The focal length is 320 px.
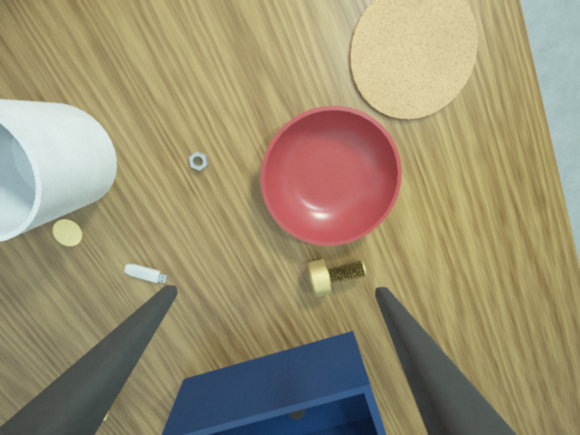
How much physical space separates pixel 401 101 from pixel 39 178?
24.5 cm

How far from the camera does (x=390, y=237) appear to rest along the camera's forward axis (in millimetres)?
284

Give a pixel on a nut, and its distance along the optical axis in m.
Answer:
(195,164), 0.259 m

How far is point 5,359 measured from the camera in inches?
12.48

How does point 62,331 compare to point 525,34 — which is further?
point 62,331

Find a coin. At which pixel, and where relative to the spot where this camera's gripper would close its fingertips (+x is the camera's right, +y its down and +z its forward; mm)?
(68, 232), offset (-184, -22, 124)

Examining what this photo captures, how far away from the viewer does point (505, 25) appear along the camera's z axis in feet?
0.774

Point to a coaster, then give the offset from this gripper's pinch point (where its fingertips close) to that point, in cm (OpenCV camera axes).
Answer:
(412,54), offset (9.7, -15.5, 8.4)

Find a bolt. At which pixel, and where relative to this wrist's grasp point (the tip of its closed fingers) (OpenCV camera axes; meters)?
[327,275], offset (0.037, 0.012, 0.109)

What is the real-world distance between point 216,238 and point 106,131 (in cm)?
12.1

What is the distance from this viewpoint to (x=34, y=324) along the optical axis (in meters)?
0.306

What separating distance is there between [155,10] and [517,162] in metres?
0.304

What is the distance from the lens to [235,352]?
0.317 metres

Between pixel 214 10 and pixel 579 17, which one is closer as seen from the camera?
pixel 214 10

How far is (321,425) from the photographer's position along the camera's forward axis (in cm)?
34.2

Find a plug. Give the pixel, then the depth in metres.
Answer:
(145, 273), 0.285 metres

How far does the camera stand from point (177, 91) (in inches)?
9.71

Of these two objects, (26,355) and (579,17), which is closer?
(26,355)

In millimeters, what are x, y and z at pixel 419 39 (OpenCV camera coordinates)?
(94, -129, 234)

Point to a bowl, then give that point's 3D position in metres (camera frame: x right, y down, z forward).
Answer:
(331,175), at (0.034, -0.034, 0.263)

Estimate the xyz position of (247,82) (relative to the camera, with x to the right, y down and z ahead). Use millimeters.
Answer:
(-32, -103, 245)

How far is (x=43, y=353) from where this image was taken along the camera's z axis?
31.6 centimetres

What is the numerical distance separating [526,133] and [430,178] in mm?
81
